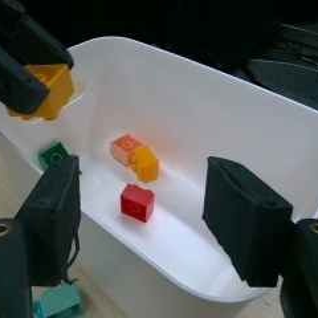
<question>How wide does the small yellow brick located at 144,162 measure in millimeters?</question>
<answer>Approximately 35mm.</answer>
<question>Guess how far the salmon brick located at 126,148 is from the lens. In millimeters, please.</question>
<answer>Estimated at 363mm.</answer>
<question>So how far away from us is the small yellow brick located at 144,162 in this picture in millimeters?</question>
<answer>It's roughly 338mm from the lens.</answer>
